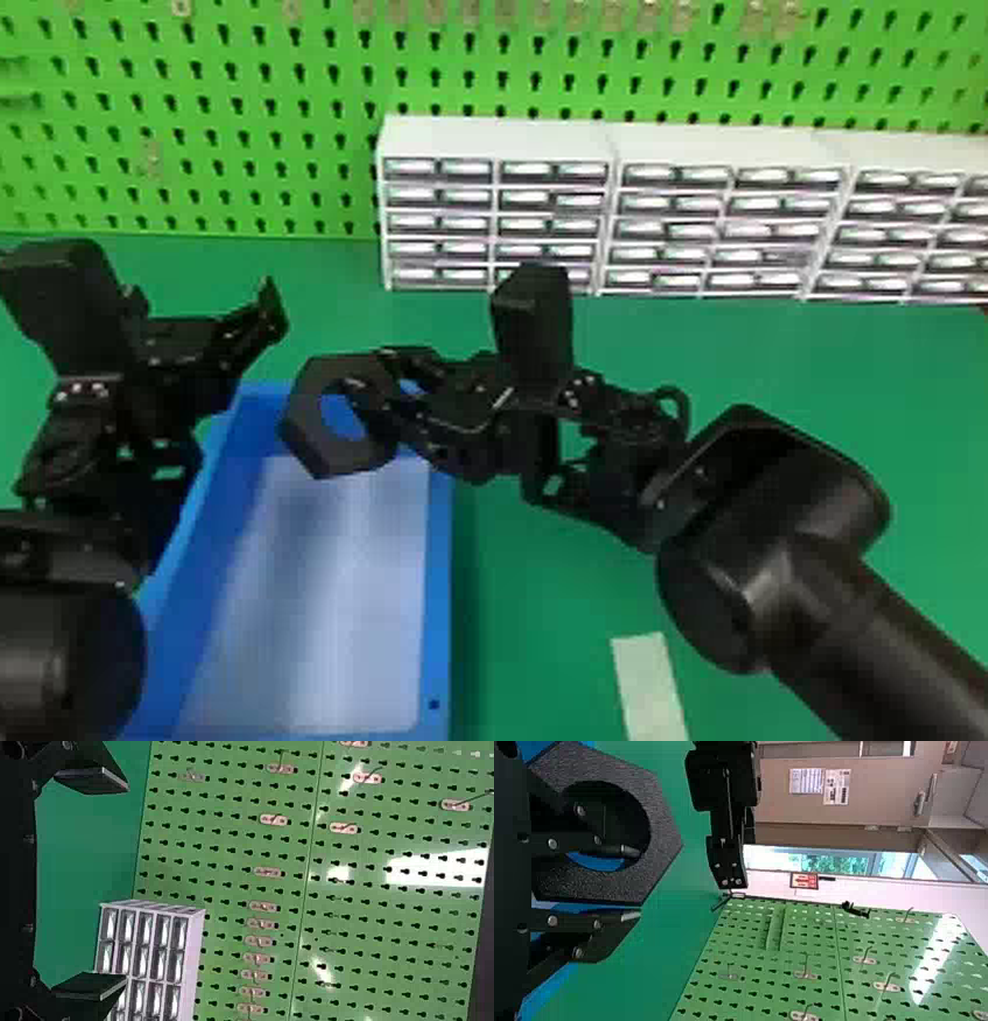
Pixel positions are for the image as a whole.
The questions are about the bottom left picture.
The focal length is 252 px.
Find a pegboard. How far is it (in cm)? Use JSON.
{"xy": [437, 866], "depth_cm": 70.8}
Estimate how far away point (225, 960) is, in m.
0.733
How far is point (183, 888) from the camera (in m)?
0.737
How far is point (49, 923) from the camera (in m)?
0.449
